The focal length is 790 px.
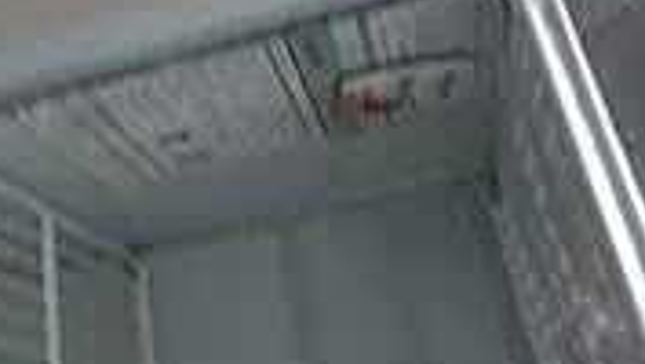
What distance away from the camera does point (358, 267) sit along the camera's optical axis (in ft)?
2.059

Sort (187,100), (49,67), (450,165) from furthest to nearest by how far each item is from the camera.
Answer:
(450,165) → (187,100) → (49,67)

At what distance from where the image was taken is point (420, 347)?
23.91 inches

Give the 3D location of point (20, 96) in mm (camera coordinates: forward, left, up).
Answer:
(361, 145, 40)

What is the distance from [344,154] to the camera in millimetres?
516

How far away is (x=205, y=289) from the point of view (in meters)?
0.638

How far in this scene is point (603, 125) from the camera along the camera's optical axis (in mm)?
272

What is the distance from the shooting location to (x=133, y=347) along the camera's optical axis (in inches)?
23.79

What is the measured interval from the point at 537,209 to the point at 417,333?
0.197 m

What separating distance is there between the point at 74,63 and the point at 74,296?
0.216 metres

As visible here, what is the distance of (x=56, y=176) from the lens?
0.464 meters

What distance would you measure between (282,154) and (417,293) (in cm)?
18.0

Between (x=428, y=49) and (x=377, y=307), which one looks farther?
(x=377, y=307)

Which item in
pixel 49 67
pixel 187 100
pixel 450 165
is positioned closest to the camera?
pixel 49 67

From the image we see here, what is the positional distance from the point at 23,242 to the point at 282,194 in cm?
18.9

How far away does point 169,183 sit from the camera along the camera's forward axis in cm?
50.9

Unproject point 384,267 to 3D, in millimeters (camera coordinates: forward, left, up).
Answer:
(625, -43, -63)

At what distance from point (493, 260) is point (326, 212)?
124 mm

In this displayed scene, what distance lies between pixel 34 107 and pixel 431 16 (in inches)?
7.66

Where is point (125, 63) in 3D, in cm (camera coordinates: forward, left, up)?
(35.2, 9.0, 5.4)

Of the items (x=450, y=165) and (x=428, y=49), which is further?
(x=450, y=165)

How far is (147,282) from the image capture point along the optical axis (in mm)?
643
